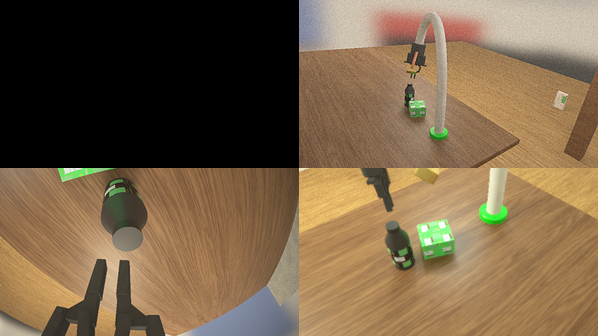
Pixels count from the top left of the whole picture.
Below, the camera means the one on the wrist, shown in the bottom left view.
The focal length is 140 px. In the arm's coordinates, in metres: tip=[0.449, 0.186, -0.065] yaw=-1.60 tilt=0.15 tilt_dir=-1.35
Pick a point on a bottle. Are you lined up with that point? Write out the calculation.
Bottle: at (124, 214)
Where the gripper would land: (112, 237)
Offset right in the image ~ 0.013 m
Offset up in the image ~ 0.012 m
Image right, in the arm's axes = (cos(yaw), sin(yaw)) = (cos(-1.60), sin(-1.60)) = (-0.029, -1.000)
Image up, in the arm's axes = (-sin(yaw), cos(yaw)) = (1.000, -0.029)
Move = offset right * image right + offset up * image up = 0.013 * (-0.029, -1.000) + 0.012 * (1.000, -0.029) = (0.012, -0.013) m
Target = tip + move = (0.449, 0.186) + (0.012, -0.013) = (0.461, 0.173) m
Distance to move = sqrt(0.012**2 + (-0.013)**2) = 0.018 m
Lined up (within 0.02 m)? 0.018 < 0.02, so yes
